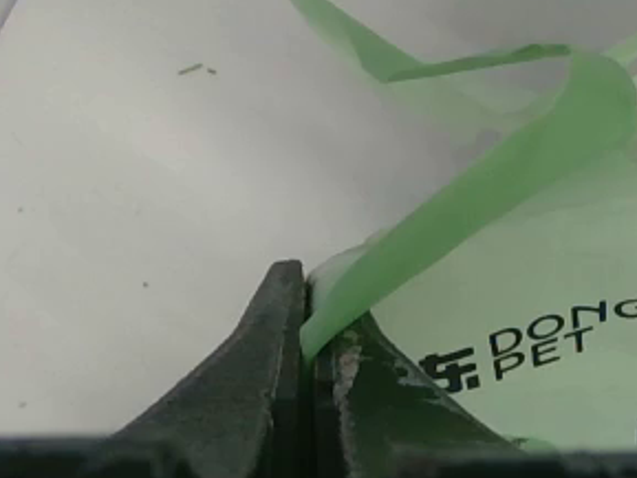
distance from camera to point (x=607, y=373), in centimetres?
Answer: 17.0 centimetres.
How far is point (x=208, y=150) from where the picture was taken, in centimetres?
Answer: 46.9 centimetres.
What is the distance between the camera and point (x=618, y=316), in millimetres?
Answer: 162 millimetres.
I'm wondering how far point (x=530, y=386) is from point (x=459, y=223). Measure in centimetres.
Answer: 5.4 centimetres.
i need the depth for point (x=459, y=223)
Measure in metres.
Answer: 0.127 metres.
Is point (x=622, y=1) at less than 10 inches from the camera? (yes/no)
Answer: No.
